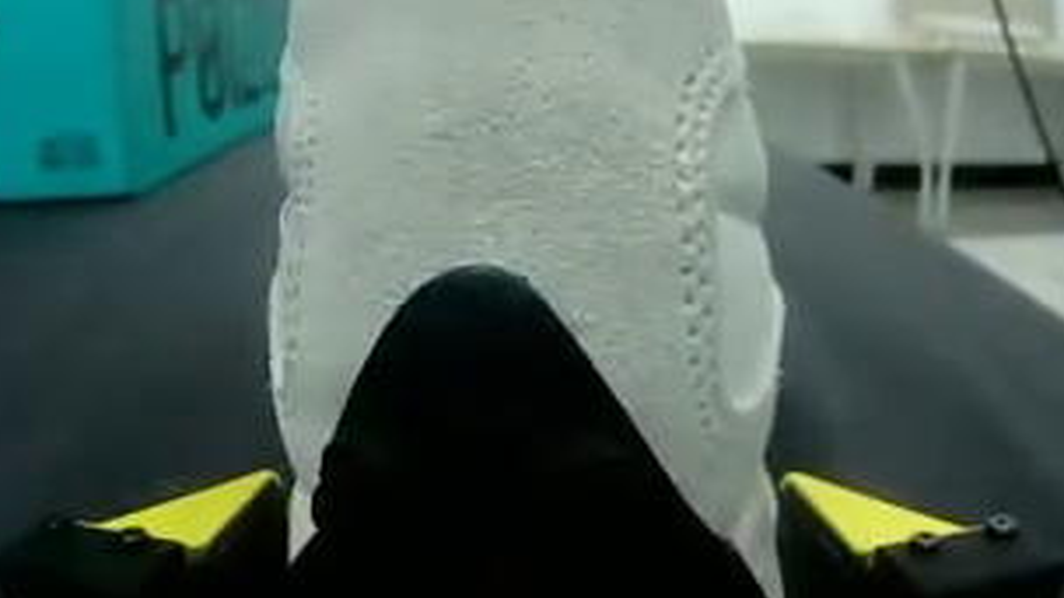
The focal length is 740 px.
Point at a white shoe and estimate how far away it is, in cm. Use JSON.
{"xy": [512, 68], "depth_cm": 9.7}
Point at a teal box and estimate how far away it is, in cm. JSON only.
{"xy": [92, 68], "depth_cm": 37.1}
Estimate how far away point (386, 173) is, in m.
0.097
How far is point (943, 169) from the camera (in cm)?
281.8
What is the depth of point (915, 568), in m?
0.066
